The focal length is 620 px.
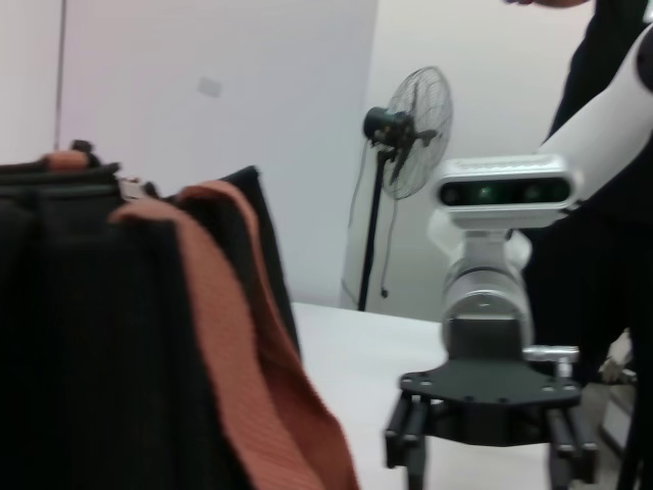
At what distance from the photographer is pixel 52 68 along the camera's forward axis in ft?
2.641

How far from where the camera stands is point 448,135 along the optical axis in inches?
102.11

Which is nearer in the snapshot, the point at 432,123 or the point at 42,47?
the point at 42,47

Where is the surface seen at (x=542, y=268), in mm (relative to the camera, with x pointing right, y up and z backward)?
(352, -33, -990)

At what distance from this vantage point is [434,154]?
2611 millimetres

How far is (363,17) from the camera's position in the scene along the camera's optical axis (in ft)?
2.583

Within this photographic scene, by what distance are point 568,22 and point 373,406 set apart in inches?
91.82

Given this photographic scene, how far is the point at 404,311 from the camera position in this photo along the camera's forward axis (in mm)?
2941

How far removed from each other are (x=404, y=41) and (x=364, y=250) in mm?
942

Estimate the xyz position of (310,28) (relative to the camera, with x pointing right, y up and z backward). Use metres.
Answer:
(-0.011, 0.280, -0.793)

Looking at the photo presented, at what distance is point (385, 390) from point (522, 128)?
2.175 meters

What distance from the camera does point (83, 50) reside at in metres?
0.818

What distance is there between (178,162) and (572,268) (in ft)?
2.007

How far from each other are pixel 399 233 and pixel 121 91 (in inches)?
84.96

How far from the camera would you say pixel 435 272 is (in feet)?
9.479

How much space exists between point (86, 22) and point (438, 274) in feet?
7.491

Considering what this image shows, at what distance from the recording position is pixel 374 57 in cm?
256.4

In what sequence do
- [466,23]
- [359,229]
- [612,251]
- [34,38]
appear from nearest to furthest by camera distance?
[34,38], [612,251], [466,23], [359,229]

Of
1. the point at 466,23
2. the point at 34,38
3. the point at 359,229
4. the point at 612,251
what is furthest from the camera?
the point at 359,229

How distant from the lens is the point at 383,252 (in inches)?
114.37

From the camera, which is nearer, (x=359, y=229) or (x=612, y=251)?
(x=612, y=251)

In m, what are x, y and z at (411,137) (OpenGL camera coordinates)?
(0.381, 0.459, -2.578)

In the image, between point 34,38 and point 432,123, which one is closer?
point 34,38
